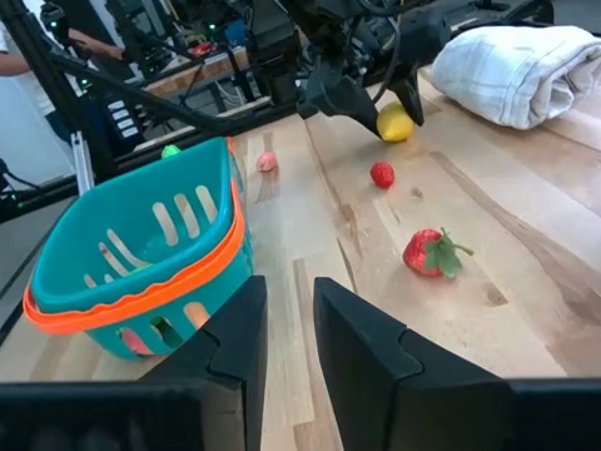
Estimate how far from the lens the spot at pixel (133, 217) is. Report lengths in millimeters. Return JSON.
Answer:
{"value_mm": 443}
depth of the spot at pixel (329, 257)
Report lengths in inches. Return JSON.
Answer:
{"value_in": 14.2}
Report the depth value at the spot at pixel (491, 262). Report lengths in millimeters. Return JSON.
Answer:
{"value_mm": 301}
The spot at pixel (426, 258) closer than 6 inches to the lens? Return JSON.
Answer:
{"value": false}
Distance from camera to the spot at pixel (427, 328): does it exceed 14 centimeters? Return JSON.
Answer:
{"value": true}
